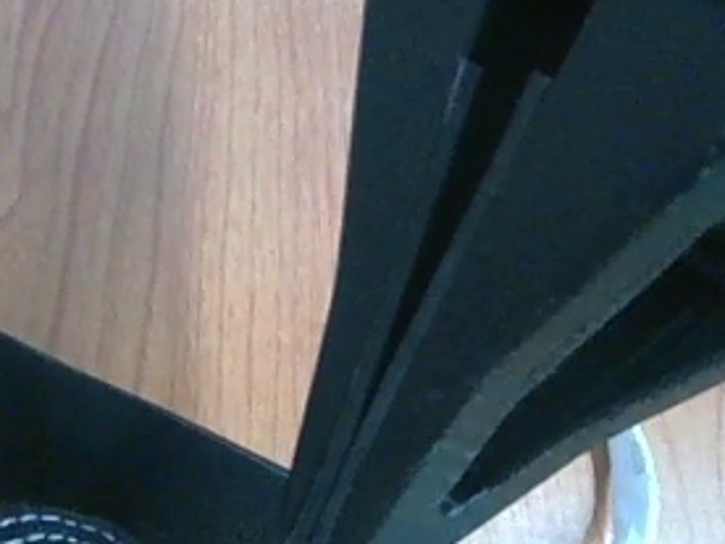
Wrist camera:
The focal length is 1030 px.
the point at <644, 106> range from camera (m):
0.090
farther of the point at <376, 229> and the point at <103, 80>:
point at <103, 80>
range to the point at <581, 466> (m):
0.230
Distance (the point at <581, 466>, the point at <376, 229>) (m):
0.135
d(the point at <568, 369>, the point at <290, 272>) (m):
0.104
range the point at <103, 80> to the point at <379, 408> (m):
0.141
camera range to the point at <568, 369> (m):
0.129
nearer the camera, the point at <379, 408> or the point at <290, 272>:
point at <379, 408>
